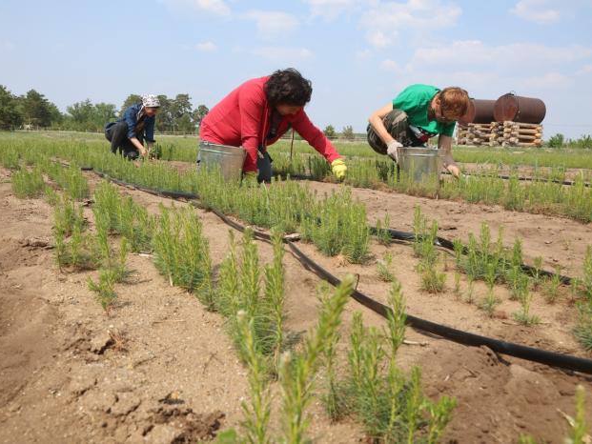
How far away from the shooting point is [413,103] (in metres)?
5.74

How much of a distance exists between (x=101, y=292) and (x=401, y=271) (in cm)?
177

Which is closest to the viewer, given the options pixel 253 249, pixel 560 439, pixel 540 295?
pixel 560 439

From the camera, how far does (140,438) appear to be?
1.47 m

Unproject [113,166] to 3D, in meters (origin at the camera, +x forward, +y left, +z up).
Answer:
(6.46, 2.54, 0.78)

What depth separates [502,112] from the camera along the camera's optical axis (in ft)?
63.3

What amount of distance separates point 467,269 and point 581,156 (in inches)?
414

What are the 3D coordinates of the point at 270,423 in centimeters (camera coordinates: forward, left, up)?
(154, 9, -67)

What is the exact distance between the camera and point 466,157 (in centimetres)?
1077

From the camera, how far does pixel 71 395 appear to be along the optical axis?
5.46 ft

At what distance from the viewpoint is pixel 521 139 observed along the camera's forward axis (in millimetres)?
19841

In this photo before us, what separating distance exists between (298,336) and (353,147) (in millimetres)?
14490

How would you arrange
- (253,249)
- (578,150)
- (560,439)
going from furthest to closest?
(578,150), (253,249), (560,439)

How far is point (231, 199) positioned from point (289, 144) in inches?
576

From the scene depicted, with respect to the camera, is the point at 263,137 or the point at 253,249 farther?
the point at 263,137

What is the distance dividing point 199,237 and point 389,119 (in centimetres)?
427

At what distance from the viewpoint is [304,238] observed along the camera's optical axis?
11.2 ft

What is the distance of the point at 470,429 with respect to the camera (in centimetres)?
142

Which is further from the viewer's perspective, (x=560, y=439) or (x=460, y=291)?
(x=460, y=291)

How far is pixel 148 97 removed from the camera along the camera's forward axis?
289 inches

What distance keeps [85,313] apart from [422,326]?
1614 millimetres

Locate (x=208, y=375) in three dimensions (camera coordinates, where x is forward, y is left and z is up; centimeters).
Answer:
(182, 34, -61)

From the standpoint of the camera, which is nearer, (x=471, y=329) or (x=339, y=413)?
(x=339, y=413)
